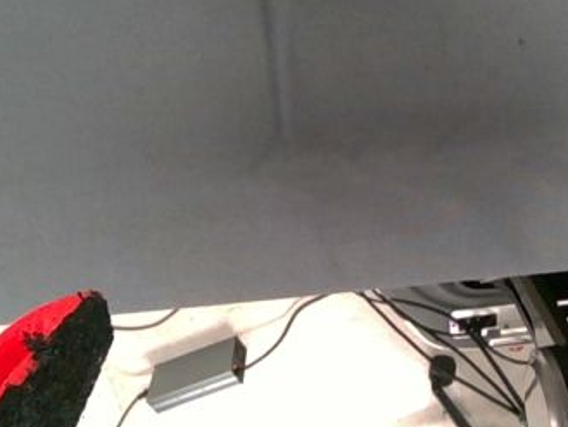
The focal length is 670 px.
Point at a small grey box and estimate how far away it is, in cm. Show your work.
Location: (209, 369)
Opposite edges: (149, 391), (244, 357)
Size in pixels = sqrt((244 - 149)**2 + (391 - 357)**2) = 101 px
Actual size ~ 21.4 cm
Distance = focal length * actual size / size in pixels = 670 * 21.4 / 101 = 142.0 cm
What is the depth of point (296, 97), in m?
0.19
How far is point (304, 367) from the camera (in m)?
1.49
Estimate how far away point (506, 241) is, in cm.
22.4
